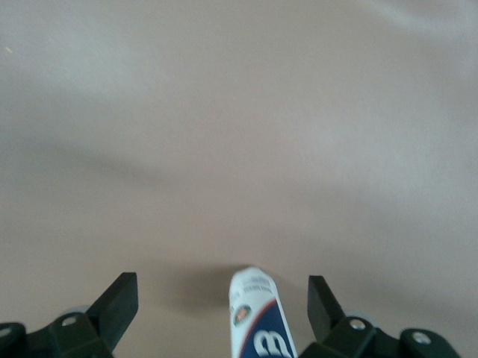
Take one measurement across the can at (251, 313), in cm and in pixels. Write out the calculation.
Actual span ≈ 6.9 cm
Endpoints: (230, 314), (283, 312)
Span in the image = sqrt((283 - 230)^2 + (314 - 312)^2) = 53 px
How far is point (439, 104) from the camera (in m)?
0.431
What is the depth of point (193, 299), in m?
0.465
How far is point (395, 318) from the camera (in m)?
0.493
